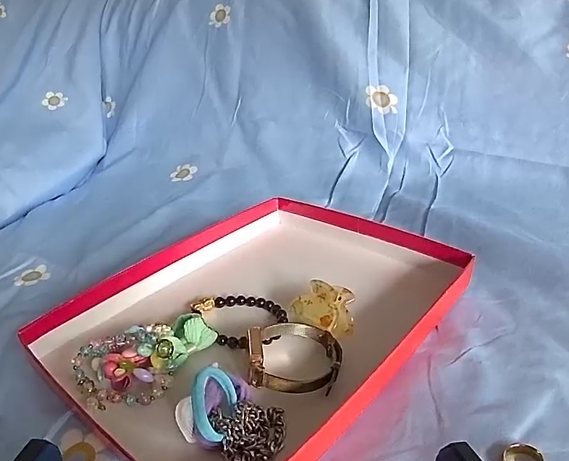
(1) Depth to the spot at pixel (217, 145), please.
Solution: Around 0.710 m.
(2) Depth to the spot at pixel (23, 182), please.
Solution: Around 0.674 m.
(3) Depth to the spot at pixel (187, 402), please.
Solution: Around 0.208 m.
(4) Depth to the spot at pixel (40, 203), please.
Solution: Around 0.700 m.
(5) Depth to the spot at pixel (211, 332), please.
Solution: Around 0.287 m.
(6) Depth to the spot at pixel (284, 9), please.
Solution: Around 0.658 m.
